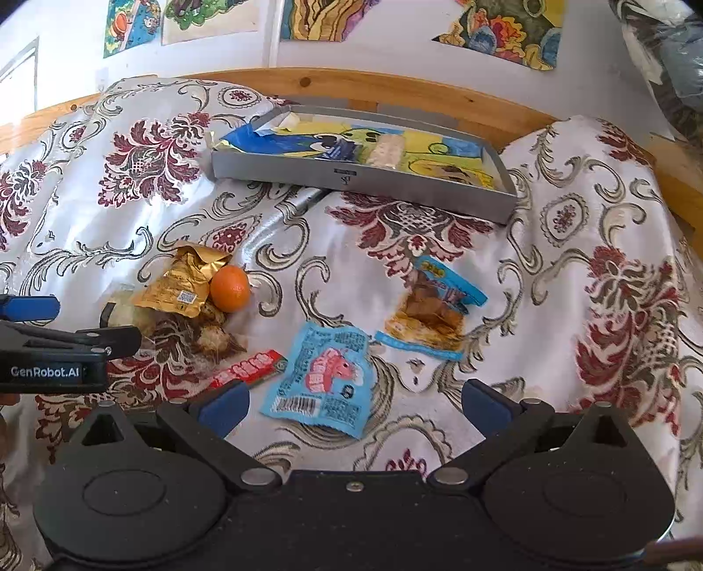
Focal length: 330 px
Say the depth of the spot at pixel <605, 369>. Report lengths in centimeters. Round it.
19 centimetres
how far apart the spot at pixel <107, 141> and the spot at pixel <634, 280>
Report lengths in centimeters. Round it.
61 centimetres
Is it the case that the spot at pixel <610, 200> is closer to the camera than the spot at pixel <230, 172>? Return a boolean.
True
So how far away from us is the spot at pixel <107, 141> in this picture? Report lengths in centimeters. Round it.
31 centimetres
